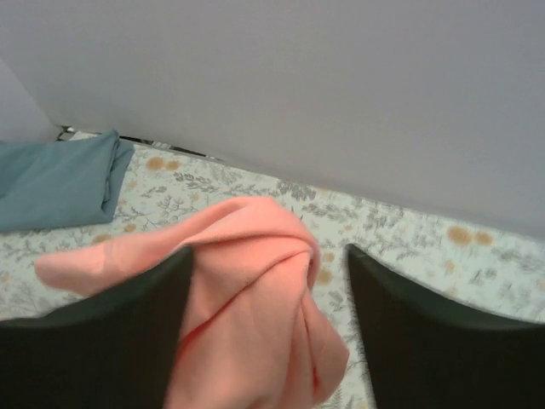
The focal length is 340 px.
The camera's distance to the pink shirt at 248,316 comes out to 13.4 cm.
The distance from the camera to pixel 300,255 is 14.5 cm.
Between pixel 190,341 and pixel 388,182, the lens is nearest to pixel 190,341.
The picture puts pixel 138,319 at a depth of 8.3 cm.
